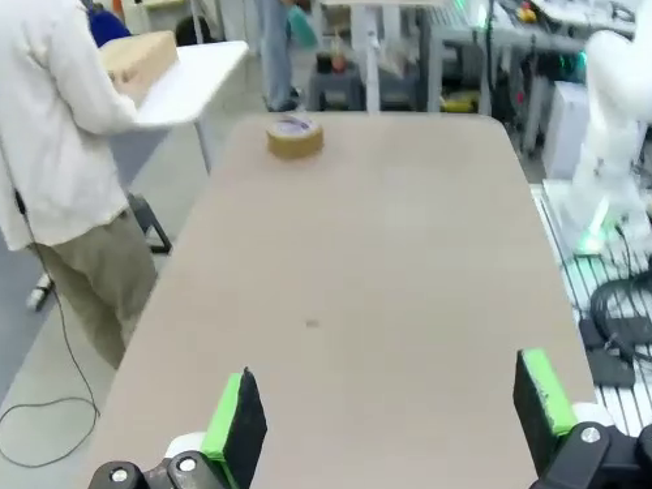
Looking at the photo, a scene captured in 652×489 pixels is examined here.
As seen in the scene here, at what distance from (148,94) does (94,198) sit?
0.494m

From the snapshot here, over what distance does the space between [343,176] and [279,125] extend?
176mm

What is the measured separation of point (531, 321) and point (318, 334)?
0.920 ft

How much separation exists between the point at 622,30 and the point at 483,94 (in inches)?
32.58

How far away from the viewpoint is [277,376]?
1.794 feet

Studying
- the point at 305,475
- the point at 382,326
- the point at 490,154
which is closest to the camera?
the point at 305,475

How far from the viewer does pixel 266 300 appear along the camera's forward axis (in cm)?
63.5

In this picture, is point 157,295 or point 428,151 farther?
point 428,151

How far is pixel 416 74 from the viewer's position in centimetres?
237.9

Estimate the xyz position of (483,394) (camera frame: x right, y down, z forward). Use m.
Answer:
(0.180, 0.174, 0.506)

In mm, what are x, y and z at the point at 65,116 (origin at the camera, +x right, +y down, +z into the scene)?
(-493, -238, 778)

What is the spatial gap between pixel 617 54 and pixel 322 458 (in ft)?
2.469

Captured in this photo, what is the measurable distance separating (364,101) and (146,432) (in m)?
2.301

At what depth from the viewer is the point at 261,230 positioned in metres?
0.746

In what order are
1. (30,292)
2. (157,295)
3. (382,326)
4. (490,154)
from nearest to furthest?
(382,326), (157,295), (490,154), (30,292)

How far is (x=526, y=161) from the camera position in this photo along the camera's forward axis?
255.9 centimetres

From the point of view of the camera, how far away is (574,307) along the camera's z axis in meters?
0.767

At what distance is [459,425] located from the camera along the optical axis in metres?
0.482

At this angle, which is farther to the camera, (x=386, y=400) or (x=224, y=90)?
(x=224, y=90)

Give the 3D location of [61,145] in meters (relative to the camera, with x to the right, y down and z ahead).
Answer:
(-0.502, -0.184, 0.787)

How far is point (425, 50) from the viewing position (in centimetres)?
223.3

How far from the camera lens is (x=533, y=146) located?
2503 millimetres

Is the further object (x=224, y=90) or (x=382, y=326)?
(x=224, y=90)
